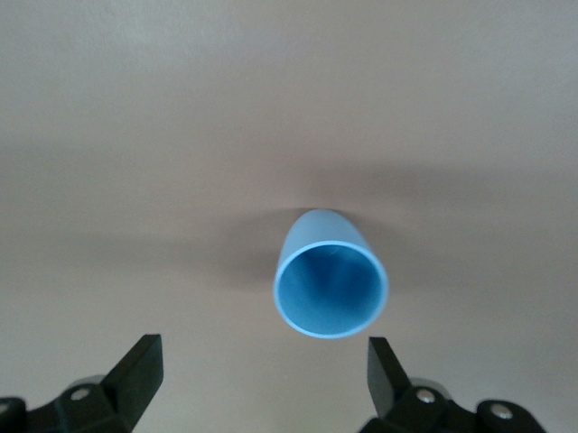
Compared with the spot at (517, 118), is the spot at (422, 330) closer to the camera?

No.

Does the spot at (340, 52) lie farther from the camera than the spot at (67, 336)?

No.

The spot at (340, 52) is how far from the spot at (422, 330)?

29.4 cm.

